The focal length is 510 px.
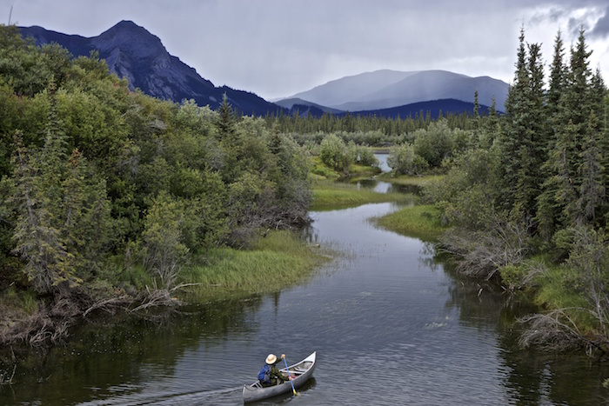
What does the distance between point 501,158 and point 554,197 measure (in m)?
8.95

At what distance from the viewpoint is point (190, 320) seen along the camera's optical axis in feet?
107

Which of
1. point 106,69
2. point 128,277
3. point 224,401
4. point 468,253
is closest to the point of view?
point 224,401

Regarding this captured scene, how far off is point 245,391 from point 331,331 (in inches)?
373

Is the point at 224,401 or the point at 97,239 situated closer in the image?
the point at 224,401

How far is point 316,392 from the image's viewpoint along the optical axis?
78.0ft

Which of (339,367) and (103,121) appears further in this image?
(103,121)

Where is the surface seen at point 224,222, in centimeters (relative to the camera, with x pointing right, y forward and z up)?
(-691, 4356, -172)

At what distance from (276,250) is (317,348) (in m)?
20.0

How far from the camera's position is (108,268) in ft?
113

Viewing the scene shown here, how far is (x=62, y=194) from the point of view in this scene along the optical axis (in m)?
33.2

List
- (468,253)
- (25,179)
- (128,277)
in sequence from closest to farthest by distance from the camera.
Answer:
(25,179) < (128,277) < (468,253)

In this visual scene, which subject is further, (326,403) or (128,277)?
(128,277)

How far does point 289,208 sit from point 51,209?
3689cm

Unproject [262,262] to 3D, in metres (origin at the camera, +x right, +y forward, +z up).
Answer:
(-3.57, 42.97, -5.01)

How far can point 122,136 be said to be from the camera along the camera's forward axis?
42906mm

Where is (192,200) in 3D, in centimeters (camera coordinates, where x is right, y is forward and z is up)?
(-955, 4334, 22)

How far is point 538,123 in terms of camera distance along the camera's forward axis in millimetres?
45438

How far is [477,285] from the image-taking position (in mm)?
41094

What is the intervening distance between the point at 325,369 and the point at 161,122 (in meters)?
34.8

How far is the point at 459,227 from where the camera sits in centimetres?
5125

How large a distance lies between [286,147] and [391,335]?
150 ft

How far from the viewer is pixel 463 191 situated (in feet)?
176
